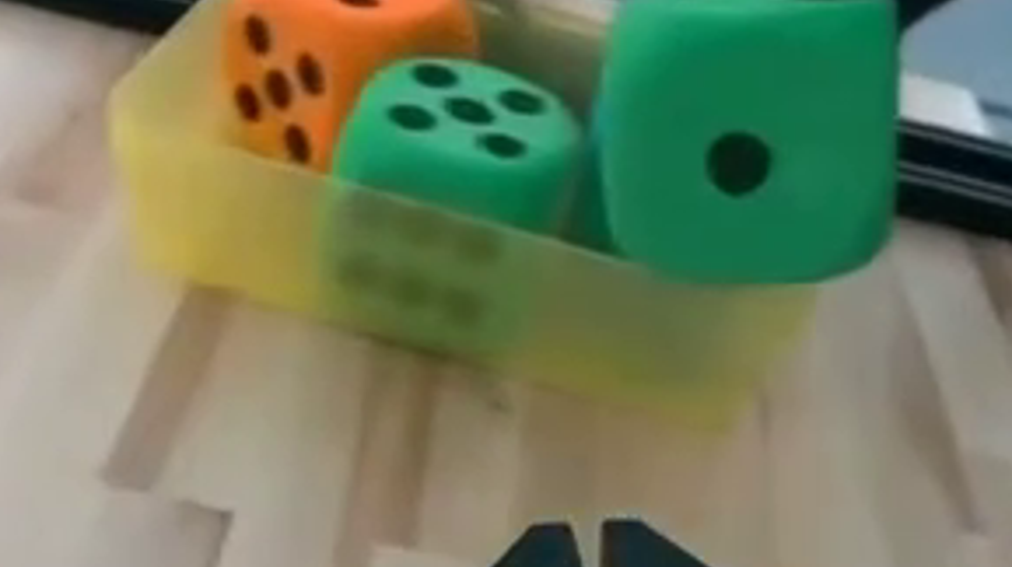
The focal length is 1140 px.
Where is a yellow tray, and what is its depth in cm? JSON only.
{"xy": [467, 288], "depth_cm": 39.5}
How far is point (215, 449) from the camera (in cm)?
37.0
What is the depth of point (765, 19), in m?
0.31
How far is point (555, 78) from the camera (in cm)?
53.0
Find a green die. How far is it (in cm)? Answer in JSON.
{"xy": [747, 92], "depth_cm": 31.6}
